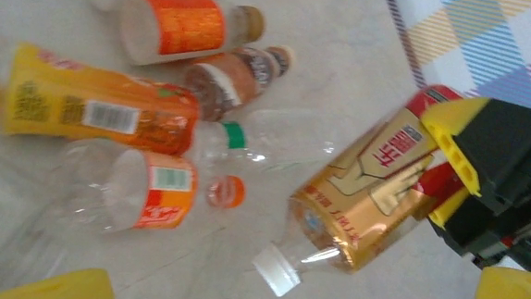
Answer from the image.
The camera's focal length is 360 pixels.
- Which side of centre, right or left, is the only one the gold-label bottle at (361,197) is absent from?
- Left
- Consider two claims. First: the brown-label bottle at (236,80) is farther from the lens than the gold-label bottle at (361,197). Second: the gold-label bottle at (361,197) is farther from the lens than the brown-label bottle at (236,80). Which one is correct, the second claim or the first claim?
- The first claim
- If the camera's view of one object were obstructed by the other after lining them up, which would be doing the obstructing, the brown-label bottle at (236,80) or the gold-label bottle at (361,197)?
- The gold-label bottle
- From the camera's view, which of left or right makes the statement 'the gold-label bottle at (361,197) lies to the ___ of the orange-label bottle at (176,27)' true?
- Right
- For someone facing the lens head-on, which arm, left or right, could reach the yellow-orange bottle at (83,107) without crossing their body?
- Right
